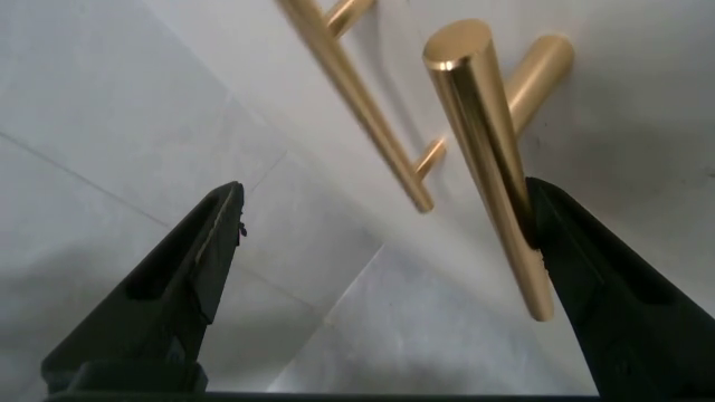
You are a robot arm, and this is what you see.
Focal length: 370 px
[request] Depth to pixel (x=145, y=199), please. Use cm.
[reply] ~49.4 centimetres
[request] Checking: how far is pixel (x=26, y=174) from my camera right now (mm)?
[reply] ~411 millimetres
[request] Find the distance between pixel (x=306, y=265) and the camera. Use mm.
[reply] ~718 millimetres
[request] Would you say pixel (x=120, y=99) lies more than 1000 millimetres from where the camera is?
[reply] nope
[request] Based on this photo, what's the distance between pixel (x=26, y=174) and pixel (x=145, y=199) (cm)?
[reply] ~12.5 centimetres
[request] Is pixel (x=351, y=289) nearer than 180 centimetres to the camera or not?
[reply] yep
